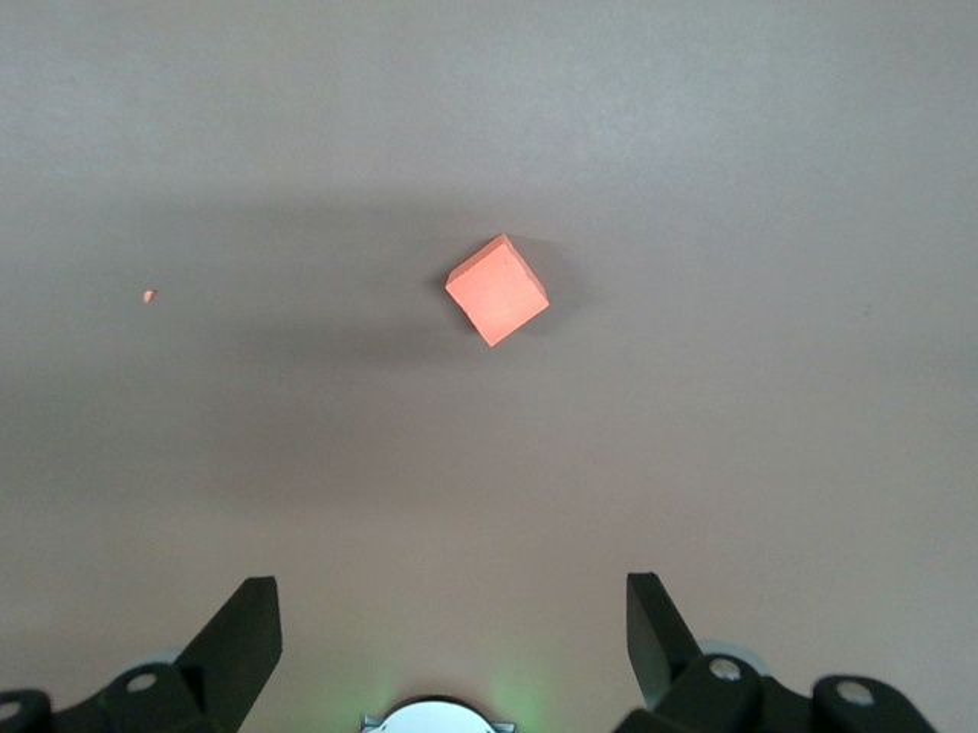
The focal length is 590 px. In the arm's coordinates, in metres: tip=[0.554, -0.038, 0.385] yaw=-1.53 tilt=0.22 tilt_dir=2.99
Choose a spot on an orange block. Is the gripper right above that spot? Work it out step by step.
Orange block: at (494, 286)
Spot straight below the gripper: (492, 306)
Offset right in the image ≈ 0.002 m
Offset up in the image ≈ 0.016 m
Image right, in the arm's axes = (cos(yaw), sin(yaw)) = (cos(-1.53), sin(-1.53)) = (0.041, -0.999)
Image up, in the arm's axes = (-sin(yaw), cos(yaw)) = (0.999, 0.041)
Move = offset right × image right + offset up × image up = 0.002 × (0.041, -0.999) + 0.016 × (0.999, 0.041) = (0.016, -0.001) m
Target = tip + move = (0.554, -0.038) + (0.016, -0.001) = (0.570, -0.039) m
Distance to move = √(0.016² + (-0.001)²) = 0.016 m
Lined up (within 0.02 m)? 0.016 < 0.02, so yes
